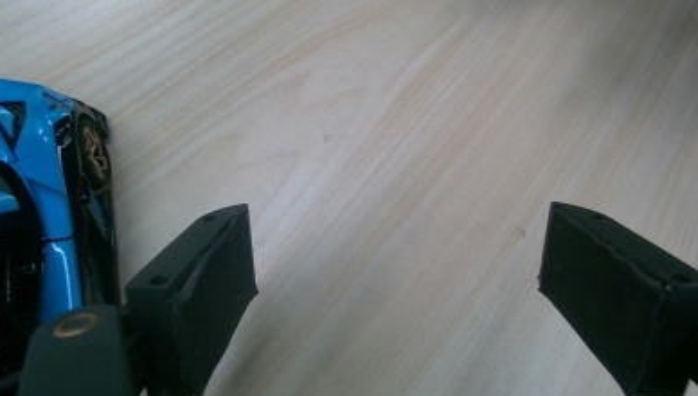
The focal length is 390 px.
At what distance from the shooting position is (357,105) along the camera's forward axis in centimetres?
16.6

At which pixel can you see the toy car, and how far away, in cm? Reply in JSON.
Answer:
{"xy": [33, 220], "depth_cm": 10.4}

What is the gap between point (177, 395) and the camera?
6.7 cm

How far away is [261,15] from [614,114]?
17.6 cm

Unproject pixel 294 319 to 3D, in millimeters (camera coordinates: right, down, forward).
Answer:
(-18, 41, 131)

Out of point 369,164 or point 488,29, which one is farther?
point 488,29

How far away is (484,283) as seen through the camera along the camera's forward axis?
0.147 m

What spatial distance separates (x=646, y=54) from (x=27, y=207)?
0.284 meters

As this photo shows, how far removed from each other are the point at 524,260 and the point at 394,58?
104 mm

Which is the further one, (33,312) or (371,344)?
(371,344)

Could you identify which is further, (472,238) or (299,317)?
(472,238)

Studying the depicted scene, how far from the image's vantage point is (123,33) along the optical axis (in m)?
0.159

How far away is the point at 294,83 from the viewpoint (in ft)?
0.539

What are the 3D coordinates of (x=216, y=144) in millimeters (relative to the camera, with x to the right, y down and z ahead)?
(-50, -20, 149)

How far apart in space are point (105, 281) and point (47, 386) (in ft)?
0.233

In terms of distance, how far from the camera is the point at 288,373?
12.5 centimetres

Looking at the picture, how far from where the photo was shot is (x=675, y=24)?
0.226m

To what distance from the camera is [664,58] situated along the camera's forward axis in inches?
8.38
